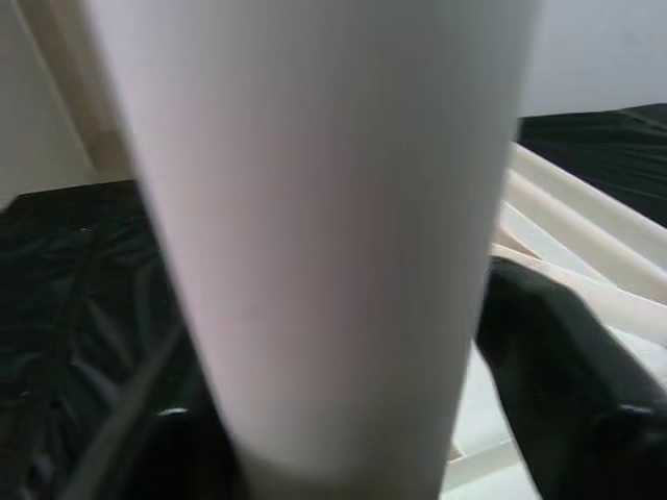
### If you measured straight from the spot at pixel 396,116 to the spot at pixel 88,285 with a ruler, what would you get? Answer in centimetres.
Approximately 38 cm.

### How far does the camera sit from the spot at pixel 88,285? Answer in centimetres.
Approximately 36 cm.

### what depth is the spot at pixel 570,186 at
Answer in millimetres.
Approximately 389 mm.

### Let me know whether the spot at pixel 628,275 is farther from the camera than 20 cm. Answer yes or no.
Yes.

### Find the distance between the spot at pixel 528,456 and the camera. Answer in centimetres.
Approximately 7 cm.

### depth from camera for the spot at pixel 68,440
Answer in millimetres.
Approximately 246 mm.

